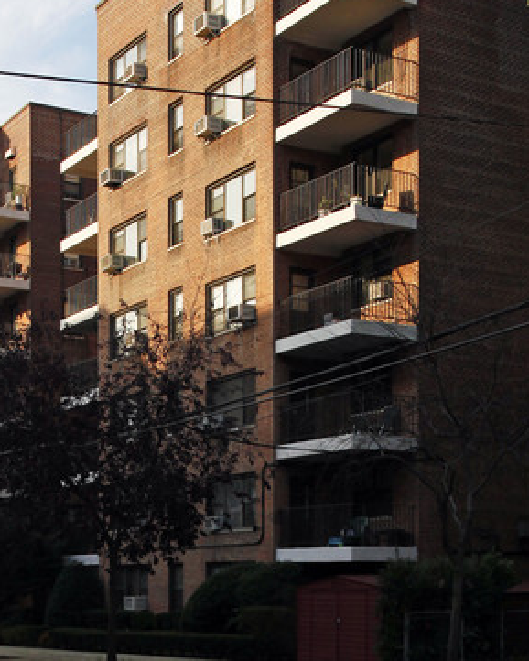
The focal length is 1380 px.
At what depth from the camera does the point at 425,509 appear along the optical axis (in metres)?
33.2

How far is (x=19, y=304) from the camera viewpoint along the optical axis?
57186 millimetres

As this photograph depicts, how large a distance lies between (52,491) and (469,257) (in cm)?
1167

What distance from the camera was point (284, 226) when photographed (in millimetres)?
36296

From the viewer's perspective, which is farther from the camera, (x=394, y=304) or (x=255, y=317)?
(x=255, y=317)

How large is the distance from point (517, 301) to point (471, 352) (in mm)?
2598

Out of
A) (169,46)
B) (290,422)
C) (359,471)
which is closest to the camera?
(359,471)

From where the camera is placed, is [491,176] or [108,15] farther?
[108,15]

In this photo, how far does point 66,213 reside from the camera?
55194mm

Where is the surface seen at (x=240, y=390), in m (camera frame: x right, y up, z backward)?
(-0.65, -1.64, -37.56)

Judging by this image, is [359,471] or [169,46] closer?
[359,471]

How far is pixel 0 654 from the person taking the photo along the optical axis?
1546 inches

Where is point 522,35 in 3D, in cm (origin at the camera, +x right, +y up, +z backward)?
(684, 781, -3623)

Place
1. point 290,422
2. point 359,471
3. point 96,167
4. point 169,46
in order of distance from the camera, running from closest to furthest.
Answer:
1. point 359,471
2. point 290,422
3. point 169,46
4. point 96,167

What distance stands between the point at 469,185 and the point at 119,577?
58.0ft

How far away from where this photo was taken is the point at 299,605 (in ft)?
106

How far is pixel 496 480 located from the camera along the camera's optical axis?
34.3 metres

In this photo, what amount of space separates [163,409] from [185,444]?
975 millimetres

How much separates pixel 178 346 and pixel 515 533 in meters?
9.60

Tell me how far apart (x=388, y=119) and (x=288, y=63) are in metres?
4.15

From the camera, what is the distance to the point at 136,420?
32.2 m

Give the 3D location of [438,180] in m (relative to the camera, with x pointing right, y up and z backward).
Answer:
(4.32, 3.73, -34.08)

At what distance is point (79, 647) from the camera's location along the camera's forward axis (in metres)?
41.4
